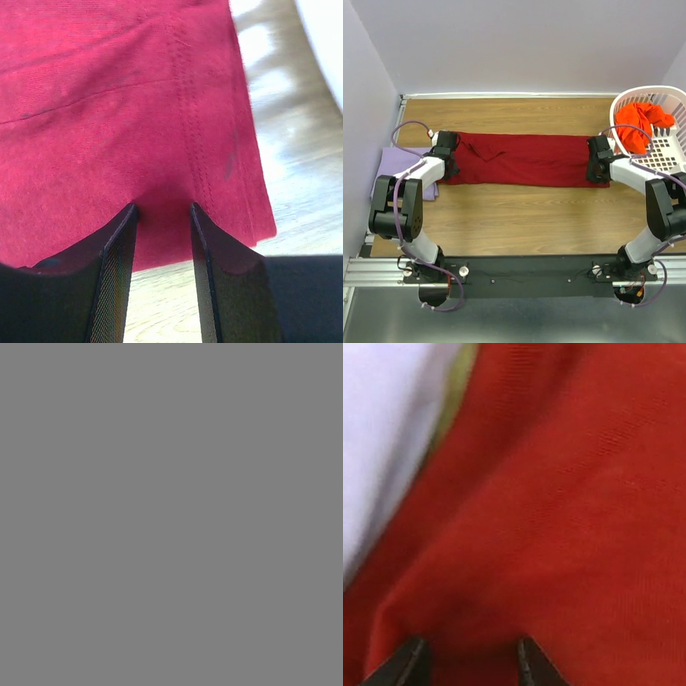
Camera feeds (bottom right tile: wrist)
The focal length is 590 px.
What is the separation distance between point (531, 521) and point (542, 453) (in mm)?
17

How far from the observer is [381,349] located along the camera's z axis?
0.411 feet

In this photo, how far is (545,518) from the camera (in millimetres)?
148

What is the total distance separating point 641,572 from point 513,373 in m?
0.059

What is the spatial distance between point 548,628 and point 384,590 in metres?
0.044

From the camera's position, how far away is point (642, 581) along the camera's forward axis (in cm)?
15.3

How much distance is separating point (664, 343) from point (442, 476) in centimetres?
6.1

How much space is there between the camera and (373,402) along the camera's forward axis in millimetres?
128

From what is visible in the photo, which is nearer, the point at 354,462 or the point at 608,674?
the point at 354,462

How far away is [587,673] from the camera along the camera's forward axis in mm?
156

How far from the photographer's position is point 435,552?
14.3 centimetres

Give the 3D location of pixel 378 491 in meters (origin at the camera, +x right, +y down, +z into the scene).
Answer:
(-0.031, -0.005, 0.135)

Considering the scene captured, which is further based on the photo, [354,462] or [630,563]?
[630,563]

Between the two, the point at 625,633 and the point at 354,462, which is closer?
the point at 354,462

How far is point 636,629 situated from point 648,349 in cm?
7.0

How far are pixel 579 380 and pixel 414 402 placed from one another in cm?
4.0

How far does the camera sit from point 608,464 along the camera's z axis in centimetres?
14.8

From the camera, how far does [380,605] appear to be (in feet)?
0.477

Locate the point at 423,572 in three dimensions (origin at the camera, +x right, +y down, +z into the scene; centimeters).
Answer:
(-2.2, 1.4, 14.3)

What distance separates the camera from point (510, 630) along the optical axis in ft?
0.499

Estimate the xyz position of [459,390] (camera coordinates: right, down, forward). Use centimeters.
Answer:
(-1.4, -3.0, 14.9)
